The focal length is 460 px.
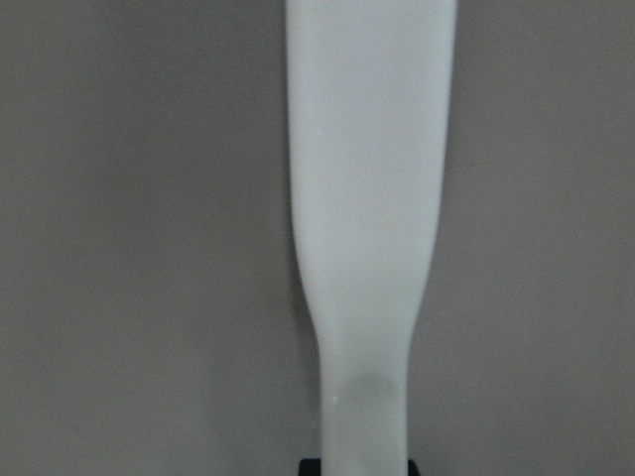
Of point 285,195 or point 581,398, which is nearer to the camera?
point 285,195

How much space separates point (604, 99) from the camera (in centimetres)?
18.4

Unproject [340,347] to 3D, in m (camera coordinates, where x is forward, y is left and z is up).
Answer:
(0.172, -0.008, -0.042)

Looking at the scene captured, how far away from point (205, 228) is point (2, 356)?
0.113m

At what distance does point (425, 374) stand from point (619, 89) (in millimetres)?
147

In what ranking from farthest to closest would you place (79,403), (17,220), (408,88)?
1. (79,403)
2. (17,220)
3. (408,88)

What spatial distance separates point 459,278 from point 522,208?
0.040 m

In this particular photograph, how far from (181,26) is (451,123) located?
11.0cm

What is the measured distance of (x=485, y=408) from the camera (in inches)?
8.89

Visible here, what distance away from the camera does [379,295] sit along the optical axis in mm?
171

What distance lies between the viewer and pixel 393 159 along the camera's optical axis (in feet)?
0.551

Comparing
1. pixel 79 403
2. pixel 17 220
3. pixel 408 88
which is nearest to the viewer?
pixel 408 88

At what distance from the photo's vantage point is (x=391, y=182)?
0.169m

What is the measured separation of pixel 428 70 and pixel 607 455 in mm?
219

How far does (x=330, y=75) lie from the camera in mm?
164

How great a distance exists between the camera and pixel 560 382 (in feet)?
0.733

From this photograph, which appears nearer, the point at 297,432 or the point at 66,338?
the point at 66,338

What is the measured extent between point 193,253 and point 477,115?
0.427 ft

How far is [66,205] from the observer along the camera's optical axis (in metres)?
0.188

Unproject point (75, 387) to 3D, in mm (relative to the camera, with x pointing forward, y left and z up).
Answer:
(213, 113, -70)

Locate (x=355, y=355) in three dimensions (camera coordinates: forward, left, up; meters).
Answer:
(0.172, -0.014, -0.045)

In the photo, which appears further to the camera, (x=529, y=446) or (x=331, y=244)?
(x=529, y=446)

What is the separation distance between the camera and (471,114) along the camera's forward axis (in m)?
0.183
